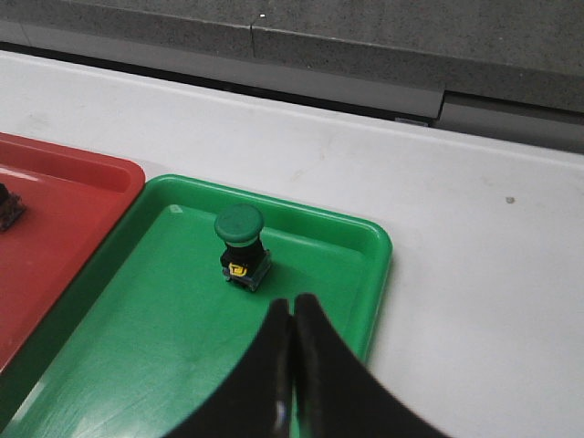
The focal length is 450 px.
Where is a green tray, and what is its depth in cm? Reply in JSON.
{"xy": [167, 328], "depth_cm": 37.1}
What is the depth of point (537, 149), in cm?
50.7
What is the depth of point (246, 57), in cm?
54.8
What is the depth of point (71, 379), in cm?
34.3
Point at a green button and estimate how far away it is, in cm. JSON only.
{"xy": [240, 223], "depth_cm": 34.3}
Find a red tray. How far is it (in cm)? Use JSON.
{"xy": [76, 192], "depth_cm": 47.4}
